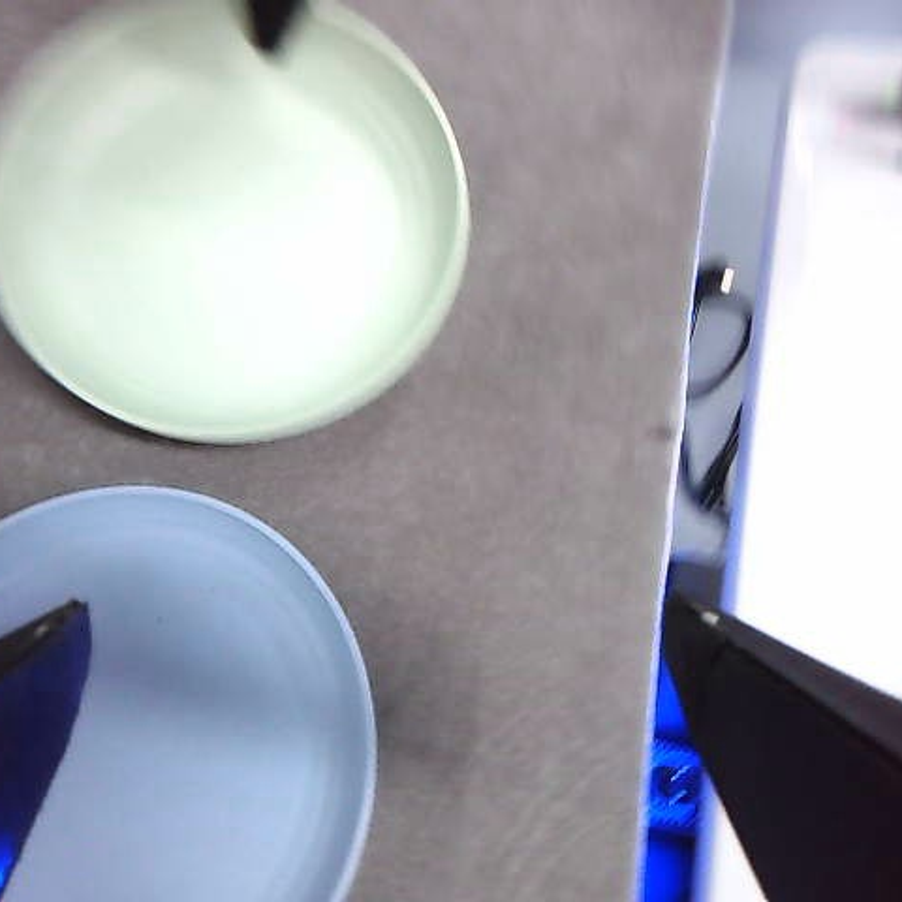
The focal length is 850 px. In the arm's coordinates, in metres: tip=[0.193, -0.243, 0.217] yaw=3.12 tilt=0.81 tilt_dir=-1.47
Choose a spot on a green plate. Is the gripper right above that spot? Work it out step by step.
Green plate: pixel (218, 215)
Where the gripper would land: (453, 763)
Gap right in the picture ≈ -0.104 m
Gap up in the picture ≈ 0.258 m
Picture right, in the arm's axes = (cos(yaw), sin(yaw)) = (cos(3.12), sin(3.12)) = (-1.000, 0.022)
Picture up, in the arm's axes = (-sin(yaw), cos(yaw)) = (-0.022, -1.000)
Move = gap right × picture right + gap up × picture up = -0.104 × (-1.000, 0.022) + 0.258 × (-0.022, -1.000) = (0.098, -0.260) m
Goal = tip + move = (0.193, -0.243) + (0.098, -0.260) = (0.291, -0.503) m
Length of the move = √(0.098² + (-0.260)²) = 0.278 m
Lined up (within 0.02 m)? 0.278 ≥ 0.02, so no
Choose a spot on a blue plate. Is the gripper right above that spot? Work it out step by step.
Blue plate: pixel (196, 694)
Where the gripper would land: (453, 763)
Gap right in the picture ≈ -0.098 m
Gap up in the picture ≈ 0.027 m
Picture right, in the arm's axes = (cos(yaw), sin(yaw)) = (cos(3.12), sin(3.12)) = (-1.000, 0.022)
Picture up, in the arm's axes = (-sin(yaw), cos(yaw)) = (-0.022, -1.000)
Move = gap right × picture right + gap up × picture up = -0.098 × (-1.000, 0.022) + 0.027 × (-0.022, -1.000) = (0.097, -0.029) m
Goal = tip + move = (0.193, -0.243) + (0.097, -0.029) = (0.290, -0.272) m
Length of the move = √(0.097² + (-0.029)²) = 0.101 m
Lined up (within 0.02 m)? 0.101 ≥ 0.02, so no
